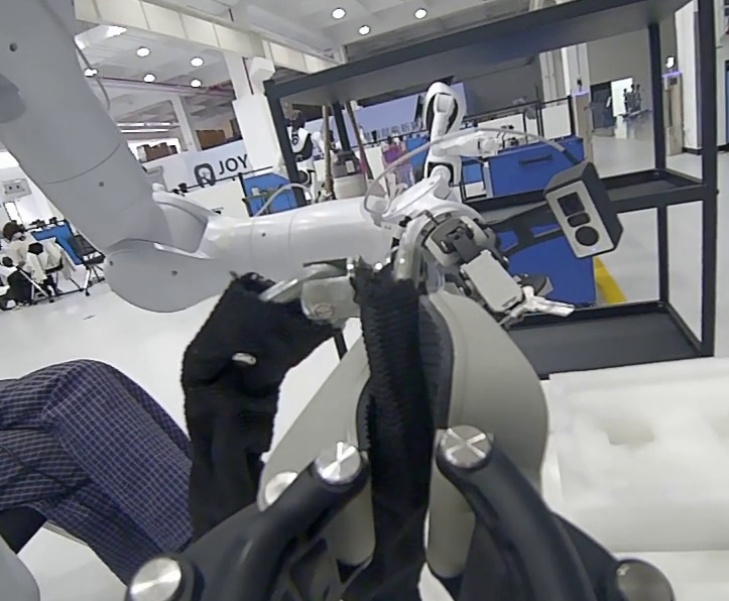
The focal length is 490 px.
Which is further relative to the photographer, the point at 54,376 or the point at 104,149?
the point at 54,376

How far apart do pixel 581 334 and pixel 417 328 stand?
3.727 feet

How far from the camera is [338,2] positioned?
676.2 centimetres

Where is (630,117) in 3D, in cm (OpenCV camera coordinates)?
(289.8, -203.3, 514.1)

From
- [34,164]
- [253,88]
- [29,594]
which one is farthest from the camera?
[253,88]

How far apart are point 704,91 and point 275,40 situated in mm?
7170

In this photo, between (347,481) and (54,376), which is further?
(54,376)

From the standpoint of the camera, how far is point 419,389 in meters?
0.10

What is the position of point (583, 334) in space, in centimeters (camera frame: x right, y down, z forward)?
(51.7, 8.3, 111.6)

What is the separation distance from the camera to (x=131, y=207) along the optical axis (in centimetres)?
47.8

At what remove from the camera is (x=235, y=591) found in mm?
65

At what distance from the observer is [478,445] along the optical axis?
0.259 ft

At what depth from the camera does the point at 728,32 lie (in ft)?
13.43

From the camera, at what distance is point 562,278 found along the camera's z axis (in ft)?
7.57

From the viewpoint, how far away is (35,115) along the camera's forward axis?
0.40 meters

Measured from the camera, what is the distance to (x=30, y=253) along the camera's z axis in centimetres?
501.4

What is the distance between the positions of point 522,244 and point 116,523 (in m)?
0.96

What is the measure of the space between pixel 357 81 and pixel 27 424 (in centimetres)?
93.1

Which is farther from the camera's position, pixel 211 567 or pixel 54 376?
pixel 54 376

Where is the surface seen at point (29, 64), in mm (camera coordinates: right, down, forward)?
(-246, -173, 379)

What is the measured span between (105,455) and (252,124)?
5.90m

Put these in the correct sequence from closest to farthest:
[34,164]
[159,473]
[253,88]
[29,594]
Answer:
[29,594] → [34,164] → [159,473] → [253,88]

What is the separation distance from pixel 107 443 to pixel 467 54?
1.02 meters
